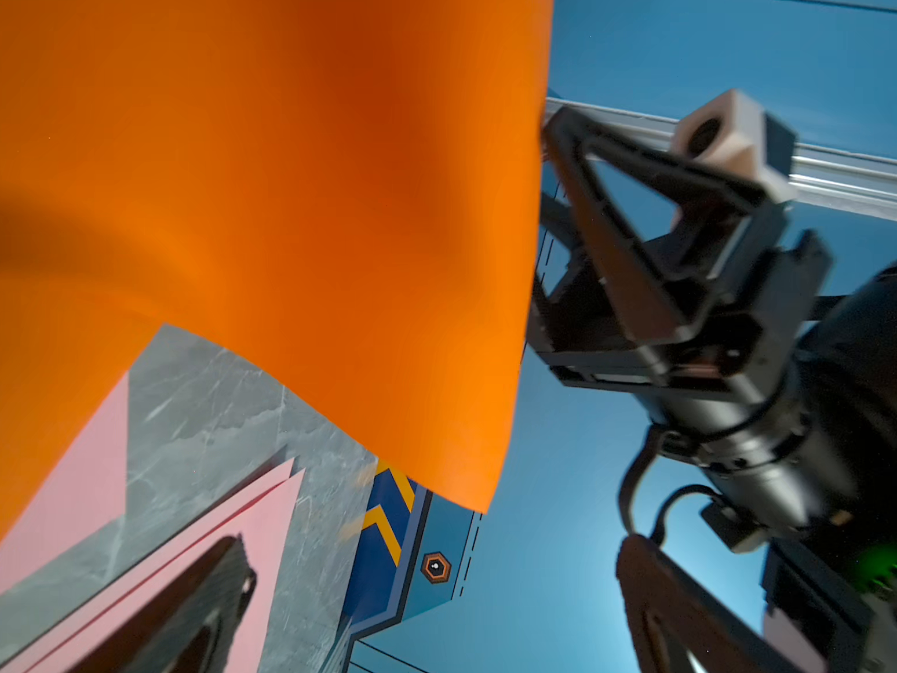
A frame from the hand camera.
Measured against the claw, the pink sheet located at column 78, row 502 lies left.
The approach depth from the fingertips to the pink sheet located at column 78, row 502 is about 2.4 cm.
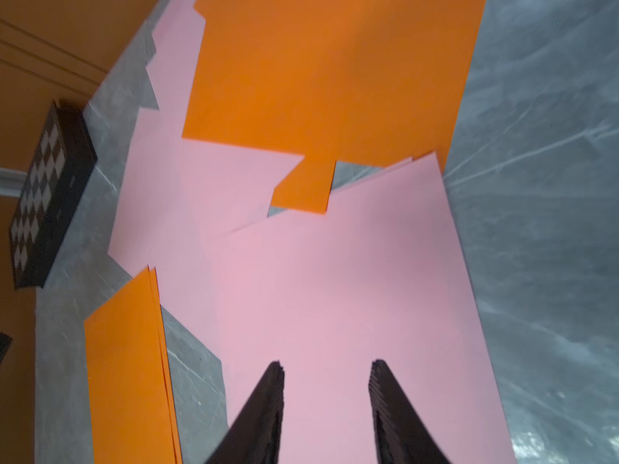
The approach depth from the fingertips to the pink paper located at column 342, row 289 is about 9.1 cm.
